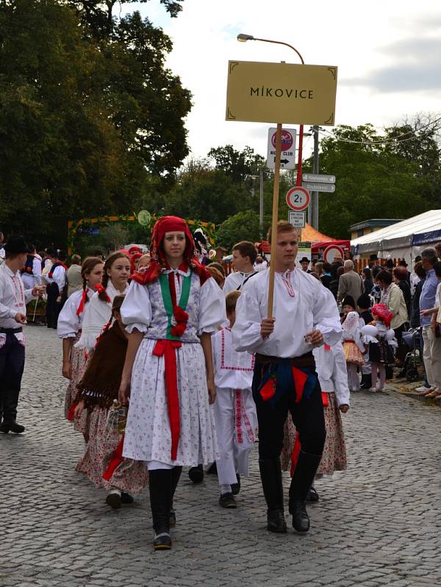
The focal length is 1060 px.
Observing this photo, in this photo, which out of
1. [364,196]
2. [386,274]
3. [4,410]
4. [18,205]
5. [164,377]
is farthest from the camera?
[364,196]

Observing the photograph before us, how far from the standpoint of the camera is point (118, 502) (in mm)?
6762

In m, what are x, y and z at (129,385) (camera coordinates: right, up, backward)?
(-0.52, -0.53, -6.15)

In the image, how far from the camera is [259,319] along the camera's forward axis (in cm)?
634

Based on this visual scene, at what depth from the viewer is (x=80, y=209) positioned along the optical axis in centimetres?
4184

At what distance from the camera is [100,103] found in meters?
40.2

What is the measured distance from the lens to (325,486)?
785 centimetres

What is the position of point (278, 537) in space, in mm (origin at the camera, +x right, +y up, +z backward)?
(336, -1407, -6125)

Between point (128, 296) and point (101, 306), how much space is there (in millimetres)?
2403

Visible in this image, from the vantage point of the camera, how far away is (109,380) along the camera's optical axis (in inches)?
281

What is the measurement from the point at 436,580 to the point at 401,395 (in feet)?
31.7

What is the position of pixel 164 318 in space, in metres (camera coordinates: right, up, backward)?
(-0.32, -0.15, -6.12)

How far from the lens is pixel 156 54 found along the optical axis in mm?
46250

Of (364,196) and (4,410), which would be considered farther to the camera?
(364,196)

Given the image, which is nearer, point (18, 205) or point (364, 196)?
point (18, 205)

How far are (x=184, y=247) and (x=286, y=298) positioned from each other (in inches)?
26.9

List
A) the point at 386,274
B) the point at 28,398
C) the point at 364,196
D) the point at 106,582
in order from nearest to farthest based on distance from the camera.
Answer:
the point at 106,582 → the point at 28,398 → the point at 386,274 → the point at 364,196

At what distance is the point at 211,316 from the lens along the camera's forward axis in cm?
625

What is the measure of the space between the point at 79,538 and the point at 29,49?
99.2 feet

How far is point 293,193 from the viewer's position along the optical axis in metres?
19.5

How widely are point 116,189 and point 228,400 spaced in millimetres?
35941

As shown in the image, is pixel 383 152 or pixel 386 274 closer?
pixel 386 274

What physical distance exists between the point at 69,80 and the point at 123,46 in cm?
798
